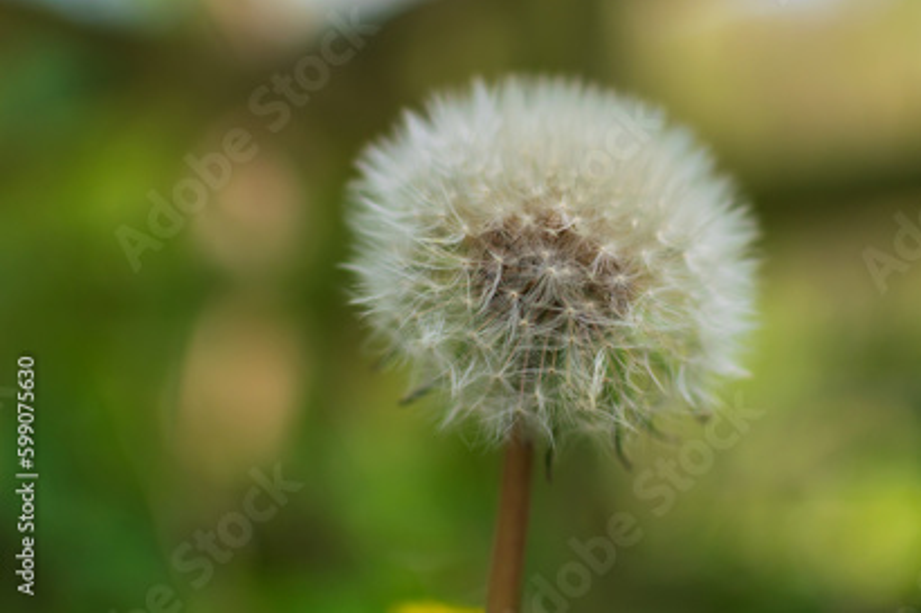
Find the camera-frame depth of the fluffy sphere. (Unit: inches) 6.4
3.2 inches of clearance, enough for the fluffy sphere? yes
